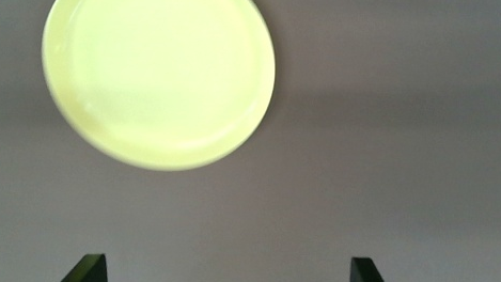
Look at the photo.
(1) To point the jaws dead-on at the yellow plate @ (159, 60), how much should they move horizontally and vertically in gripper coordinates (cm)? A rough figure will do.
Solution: Move 7 cm left and 9 cm up.
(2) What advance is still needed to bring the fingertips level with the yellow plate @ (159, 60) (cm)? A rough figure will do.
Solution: That'd be 19 cm.
